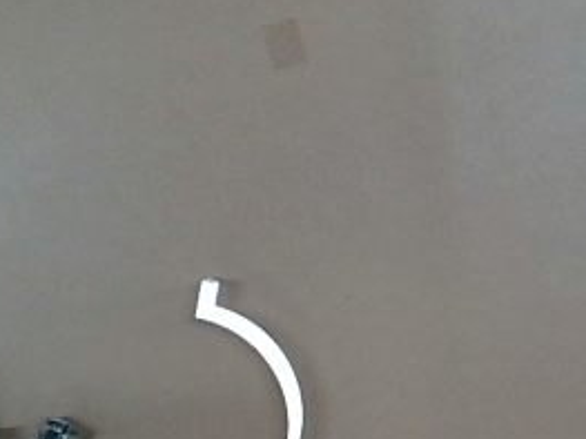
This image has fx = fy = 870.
Input: distance camera the surface at [370, 371]
Output: 23.4 inches.
Input: How far away does the surface at [230, 342] sit from the point where this was shot?
Output: 23.8 inches.
Input: Work out how far the surface at [32, 235] is from the camera's viewpoint.
Output: 24.3 inches.
Input: Guess how far the surface at [108, 199] is from the lens.
Output: 24.1 inches.
Input: Depth reading at the surface at [569, 67]?
Output: 22.7 inches.
Input: How far back from the lens is the surface at [14, 301]?
Output: 24.4 inches.
Input: What distance is the surface at [94, 395] from the camera at?
Output: 24.2 inches.
